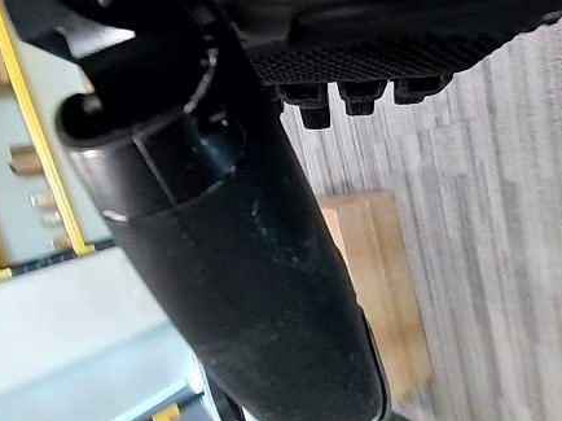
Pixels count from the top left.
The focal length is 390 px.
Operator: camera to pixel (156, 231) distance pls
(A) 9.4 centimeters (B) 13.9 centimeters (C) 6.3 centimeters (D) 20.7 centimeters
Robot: (C)
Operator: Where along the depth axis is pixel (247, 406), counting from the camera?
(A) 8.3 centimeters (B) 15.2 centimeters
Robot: (A)
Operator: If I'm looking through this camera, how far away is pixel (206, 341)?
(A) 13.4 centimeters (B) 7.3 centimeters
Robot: (B)
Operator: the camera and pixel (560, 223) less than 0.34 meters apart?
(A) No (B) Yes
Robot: (A)
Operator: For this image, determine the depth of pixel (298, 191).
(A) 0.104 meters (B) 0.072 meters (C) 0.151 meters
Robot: (B)
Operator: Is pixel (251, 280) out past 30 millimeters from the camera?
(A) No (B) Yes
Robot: (B)
